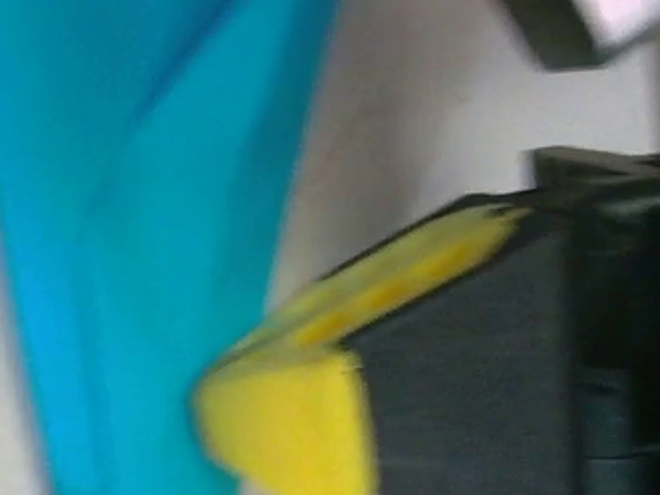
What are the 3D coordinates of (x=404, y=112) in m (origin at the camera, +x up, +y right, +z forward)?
(0.032, 0.017, 0.187)

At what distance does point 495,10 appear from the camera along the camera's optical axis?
216 millimetres

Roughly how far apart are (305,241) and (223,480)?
0.051m

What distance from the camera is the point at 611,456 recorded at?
0.122 m

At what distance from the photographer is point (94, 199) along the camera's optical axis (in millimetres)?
124

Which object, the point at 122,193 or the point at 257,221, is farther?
the point at 257,221

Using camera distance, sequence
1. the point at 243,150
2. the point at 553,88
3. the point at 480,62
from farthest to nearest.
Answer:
the point at 553,88 > the point at 480,62 > the point at 243,150

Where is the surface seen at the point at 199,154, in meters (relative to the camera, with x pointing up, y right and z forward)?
(0.016, -0.023, 0.140)

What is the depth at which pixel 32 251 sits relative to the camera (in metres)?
0.116

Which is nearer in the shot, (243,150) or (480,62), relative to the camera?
(243,150)

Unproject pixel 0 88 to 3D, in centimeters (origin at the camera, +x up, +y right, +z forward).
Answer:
(2.3, -4.7, 11.2)

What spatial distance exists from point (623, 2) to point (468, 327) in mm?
55

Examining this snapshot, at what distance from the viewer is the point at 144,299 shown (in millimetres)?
132

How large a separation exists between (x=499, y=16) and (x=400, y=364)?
135mm

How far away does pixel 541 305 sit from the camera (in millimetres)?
112

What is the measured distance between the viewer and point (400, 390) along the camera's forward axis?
0.378ft

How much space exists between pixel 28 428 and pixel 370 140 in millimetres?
97

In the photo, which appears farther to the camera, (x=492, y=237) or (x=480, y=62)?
(x=480, y=62)

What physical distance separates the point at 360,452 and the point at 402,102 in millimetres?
95

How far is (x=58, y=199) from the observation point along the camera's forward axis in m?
0.119

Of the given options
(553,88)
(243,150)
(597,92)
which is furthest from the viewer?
(597,92)

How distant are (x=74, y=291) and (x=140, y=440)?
29mm

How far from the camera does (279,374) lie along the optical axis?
4.85 inches
